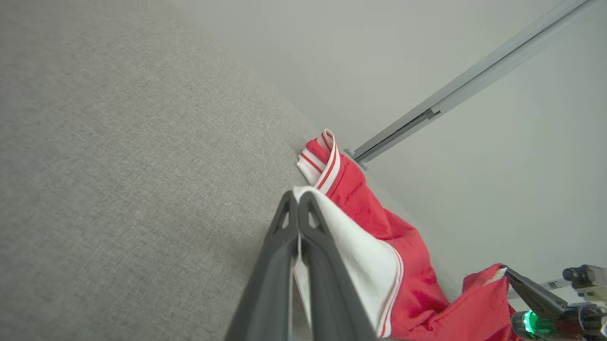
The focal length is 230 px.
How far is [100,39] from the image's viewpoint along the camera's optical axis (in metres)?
0.197

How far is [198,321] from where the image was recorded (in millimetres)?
136

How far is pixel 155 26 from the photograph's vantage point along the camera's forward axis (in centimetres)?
25.9

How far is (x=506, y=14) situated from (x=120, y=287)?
785mm

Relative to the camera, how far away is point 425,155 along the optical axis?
2.413 ft

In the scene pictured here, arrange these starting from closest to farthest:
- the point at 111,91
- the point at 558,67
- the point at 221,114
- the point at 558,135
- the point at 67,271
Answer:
the point at 67,271
the point at 111,91
the point at 221,114
the point at 558,67
the point at 558,135

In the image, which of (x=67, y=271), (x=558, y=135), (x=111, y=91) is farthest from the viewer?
(x=558, y=135)

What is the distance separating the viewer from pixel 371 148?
30.08 inches

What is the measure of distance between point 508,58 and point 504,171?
1.142 feet

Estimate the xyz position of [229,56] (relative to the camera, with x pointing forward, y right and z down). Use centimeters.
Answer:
(32.8, -10.8, -17.9)

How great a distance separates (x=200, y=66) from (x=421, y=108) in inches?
23.42

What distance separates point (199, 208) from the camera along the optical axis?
6.78 inches

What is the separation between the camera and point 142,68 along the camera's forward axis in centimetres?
20.8

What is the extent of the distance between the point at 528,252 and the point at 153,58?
4.237ft

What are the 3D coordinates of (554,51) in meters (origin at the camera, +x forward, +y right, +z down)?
(0.505, 0.588, -0.305)

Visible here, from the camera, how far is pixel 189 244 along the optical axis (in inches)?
6.08

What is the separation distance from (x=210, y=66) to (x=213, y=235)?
219 mm

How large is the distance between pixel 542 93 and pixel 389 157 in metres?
0.417

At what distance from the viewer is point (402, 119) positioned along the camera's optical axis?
0.678 meters

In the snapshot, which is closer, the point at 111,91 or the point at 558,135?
the point at 111,91

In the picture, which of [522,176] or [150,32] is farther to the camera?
[522,176]

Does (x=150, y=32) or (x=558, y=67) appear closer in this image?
(x=150, y=32)

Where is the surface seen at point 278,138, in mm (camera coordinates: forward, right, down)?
(290, -33, -53)
